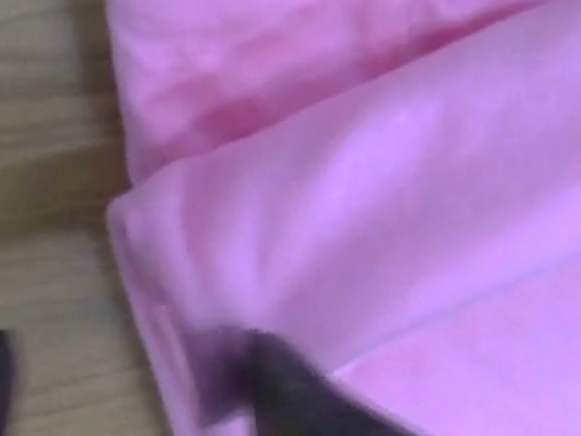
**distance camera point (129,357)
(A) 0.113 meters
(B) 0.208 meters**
B

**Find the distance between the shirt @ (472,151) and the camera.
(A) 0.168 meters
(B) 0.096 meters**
A

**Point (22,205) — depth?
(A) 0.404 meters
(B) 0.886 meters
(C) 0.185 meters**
C

